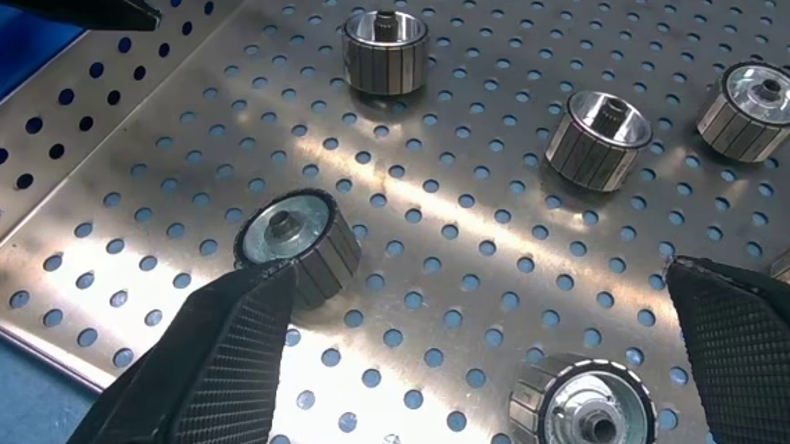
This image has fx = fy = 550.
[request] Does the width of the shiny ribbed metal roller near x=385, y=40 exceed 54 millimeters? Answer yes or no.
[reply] no
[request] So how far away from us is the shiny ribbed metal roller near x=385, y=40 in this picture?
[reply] 10 inches
